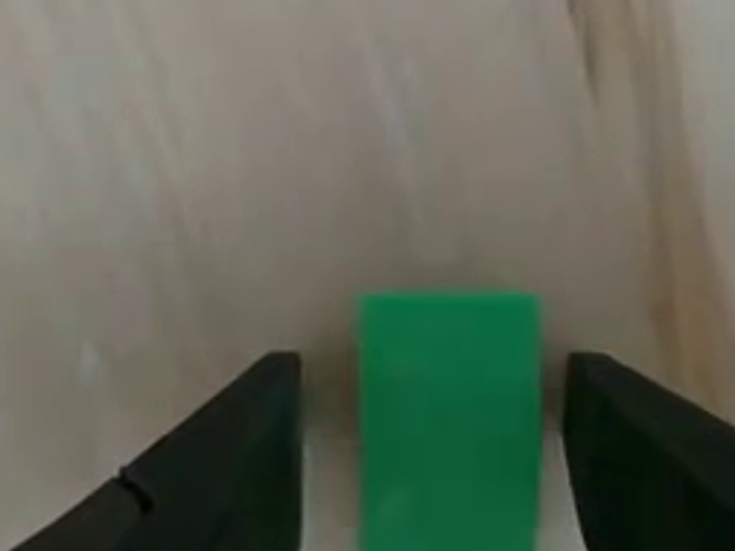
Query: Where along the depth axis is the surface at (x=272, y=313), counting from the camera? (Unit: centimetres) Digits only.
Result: 10.0
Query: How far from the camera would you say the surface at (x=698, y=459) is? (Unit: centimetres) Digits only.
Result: 7.9
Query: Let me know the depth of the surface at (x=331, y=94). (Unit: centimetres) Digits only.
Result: 9.5
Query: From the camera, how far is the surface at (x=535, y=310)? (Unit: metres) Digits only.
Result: 0.095
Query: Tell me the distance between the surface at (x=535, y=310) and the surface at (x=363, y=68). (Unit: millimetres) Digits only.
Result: 30
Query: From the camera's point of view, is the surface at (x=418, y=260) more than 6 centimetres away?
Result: Yes.
